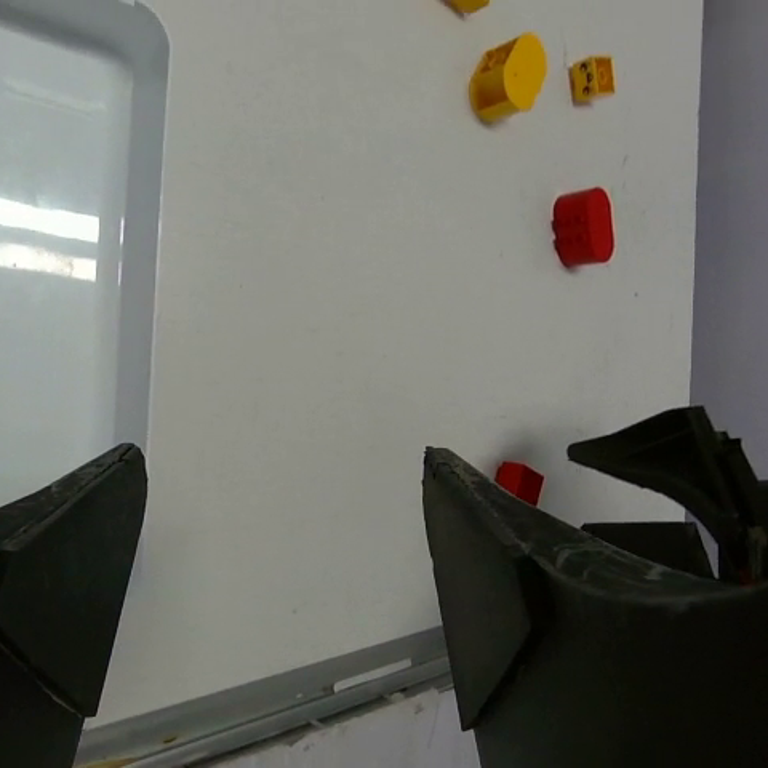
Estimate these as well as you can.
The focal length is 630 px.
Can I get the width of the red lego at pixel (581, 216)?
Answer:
4.8 cm
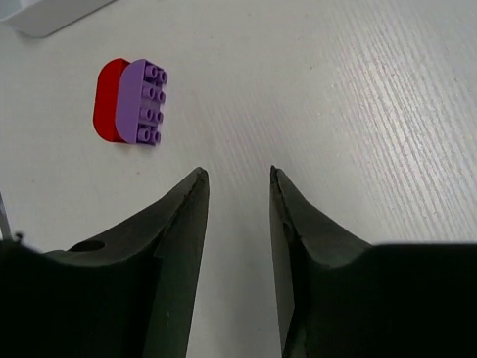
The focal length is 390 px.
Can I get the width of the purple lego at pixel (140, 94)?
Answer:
3.6 cm
